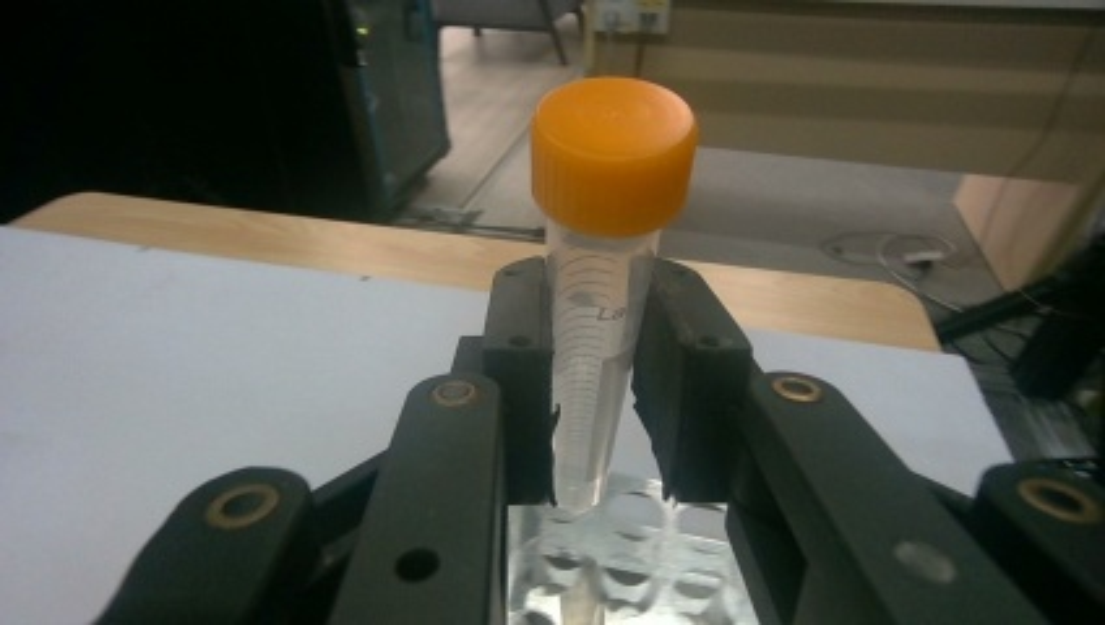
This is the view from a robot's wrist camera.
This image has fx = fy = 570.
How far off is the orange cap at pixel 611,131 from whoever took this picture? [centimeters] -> about 6.0 cm
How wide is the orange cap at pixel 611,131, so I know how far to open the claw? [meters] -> about 0.017 m
